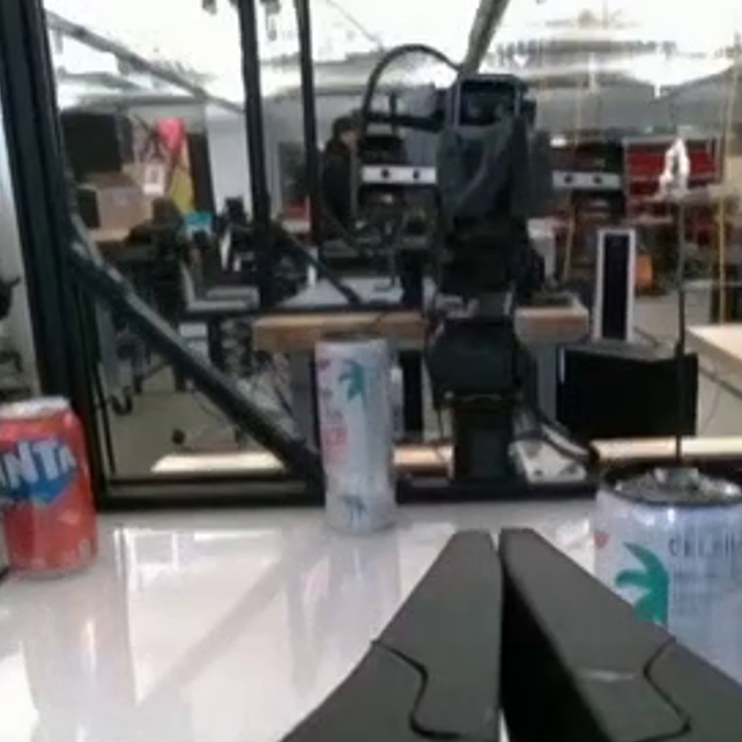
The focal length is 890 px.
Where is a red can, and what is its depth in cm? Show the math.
Location: (39, 464)
Edge pixels: (30, 402), (55, 573)
Span in the image = √((55 - 30)² + (573 - 402)²) = 173 px
True span ≈ 12.2 cm
Depth = focal length × true span / span in the image = 890 × 12.2 / 173 = 62.8 cm
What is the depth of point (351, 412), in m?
0.674
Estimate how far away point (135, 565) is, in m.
0.653
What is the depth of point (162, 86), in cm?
449.3
